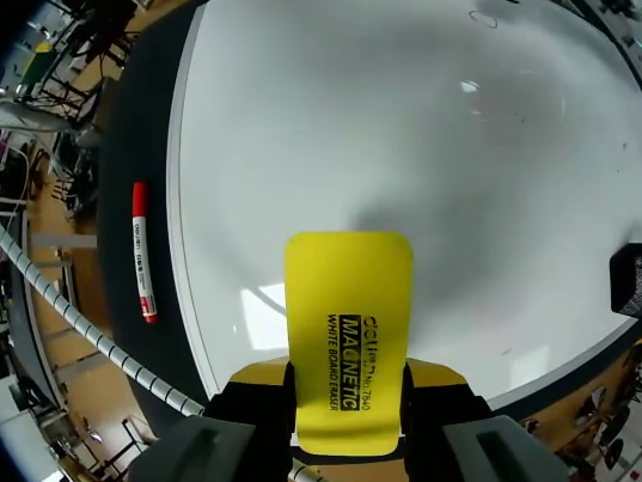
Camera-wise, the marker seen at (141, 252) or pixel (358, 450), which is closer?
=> Pixel (358, 450)
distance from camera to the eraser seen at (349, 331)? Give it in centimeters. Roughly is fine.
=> 9 centimeters
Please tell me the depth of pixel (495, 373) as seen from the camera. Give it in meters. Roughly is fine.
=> 0.16 meters
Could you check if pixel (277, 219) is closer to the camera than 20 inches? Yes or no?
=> Yes
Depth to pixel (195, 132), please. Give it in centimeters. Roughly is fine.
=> 20 centimeters
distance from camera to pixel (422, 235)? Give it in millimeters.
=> 173 millimeters
